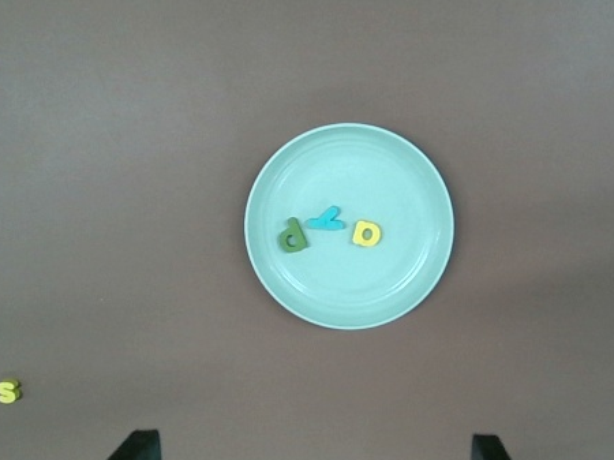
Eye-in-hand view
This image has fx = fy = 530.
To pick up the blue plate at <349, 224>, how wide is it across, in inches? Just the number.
8
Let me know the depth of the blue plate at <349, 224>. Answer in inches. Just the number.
21
